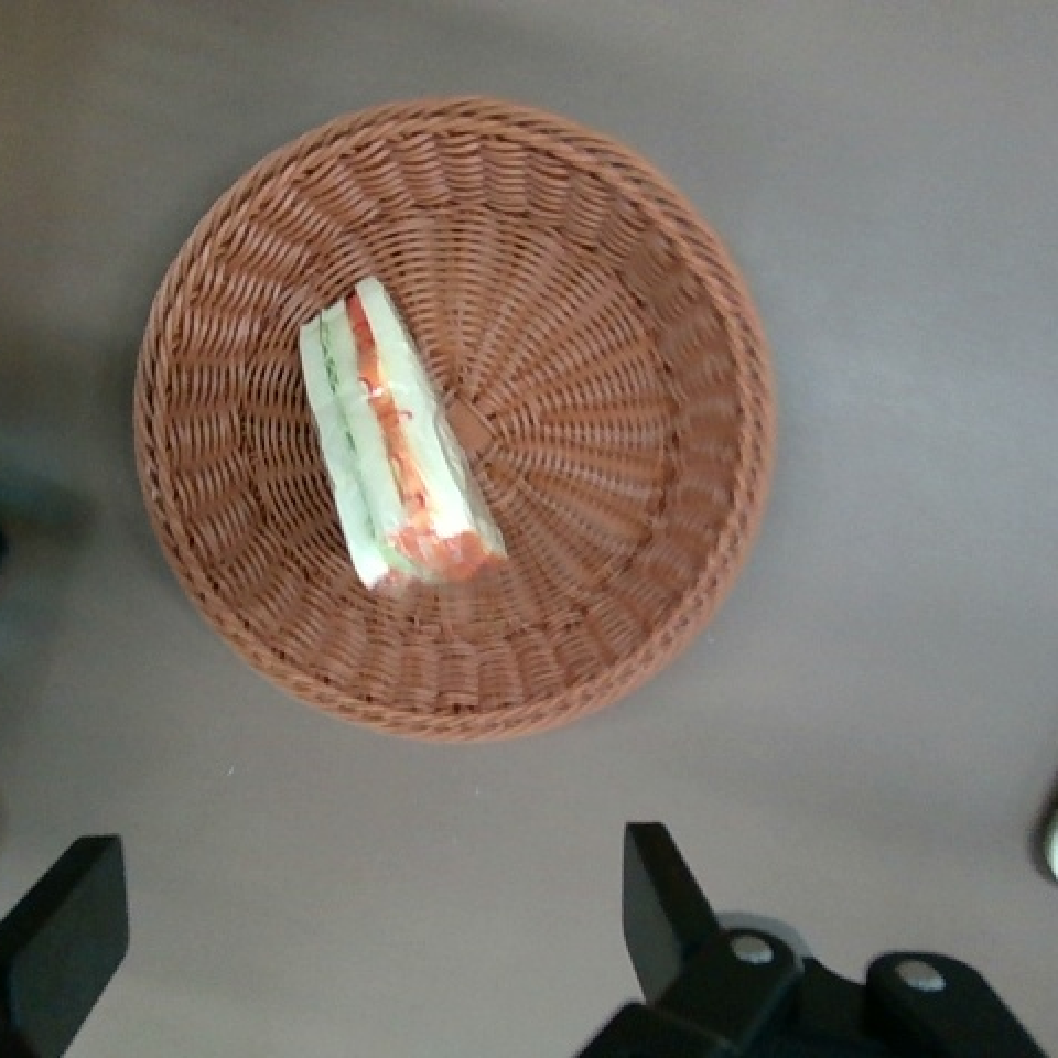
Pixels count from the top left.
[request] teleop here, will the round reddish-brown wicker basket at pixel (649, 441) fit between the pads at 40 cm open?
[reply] yes
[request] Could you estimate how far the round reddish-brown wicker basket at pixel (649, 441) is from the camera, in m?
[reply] approx. 0.437 m
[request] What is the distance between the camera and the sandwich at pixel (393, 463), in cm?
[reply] approx. 34.4 cm
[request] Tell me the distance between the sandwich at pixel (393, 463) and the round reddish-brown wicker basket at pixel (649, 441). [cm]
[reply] approx. 15.2 cm
